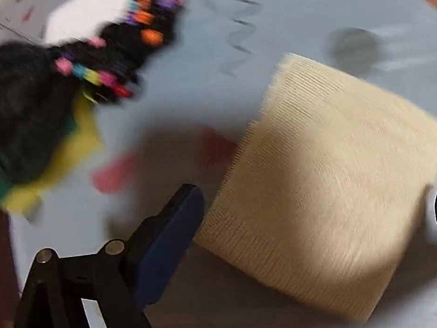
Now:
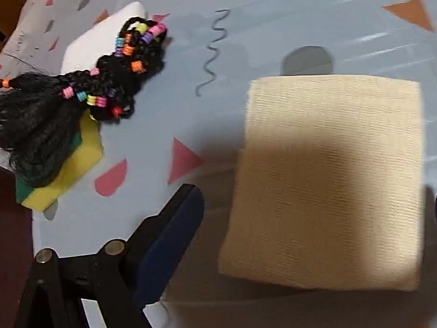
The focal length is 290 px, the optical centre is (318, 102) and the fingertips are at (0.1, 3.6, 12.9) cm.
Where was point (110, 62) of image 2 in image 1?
[119, 32]
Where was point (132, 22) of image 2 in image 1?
out of view
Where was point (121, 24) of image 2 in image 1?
out of view
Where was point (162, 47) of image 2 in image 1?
[178, 17]
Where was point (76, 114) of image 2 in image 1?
[70, 95]
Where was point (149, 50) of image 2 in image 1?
[166, 20]
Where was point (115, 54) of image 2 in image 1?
[127, 22]
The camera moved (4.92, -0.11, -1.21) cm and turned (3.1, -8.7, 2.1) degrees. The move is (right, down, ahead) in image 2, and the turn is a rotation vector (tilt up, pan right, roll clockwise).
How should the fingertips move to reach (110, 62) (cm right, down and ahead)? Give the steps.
Match in image 1: (119, 32)
Lens distortion: too large to triangulate
Depth by eye ≈ 15.6 cm
Right of the camera ≈ -14.0 cm
Down from the camera ≈ -2.7 cm
From the fingertips = (right, down, depth) - fingertips = (-14.0, -2.7, 15.6) - (0.1, 3.6, 12.9) = (-14.1, -6.3, 2.7) cm
Would the fingertips close on that exact spot? no
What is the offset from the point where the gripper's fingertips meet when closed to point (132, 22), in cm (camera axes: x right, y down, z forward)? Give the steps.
Match in image 1: out of view, so can't triangulate
Depth by eye ≈ 16.2 cm
Right of the camera ≈ -12.7 cm
Down from the camera ≈ -5.5 cm
From the fingertips = (right, down, depth) - fingertips = (-12.7, -5.5, 16.2) - (0.1, 3.6, 12.9) = (-12.8, -9.1, 3.3) cm
Would the fingertips close on that exact spot? no
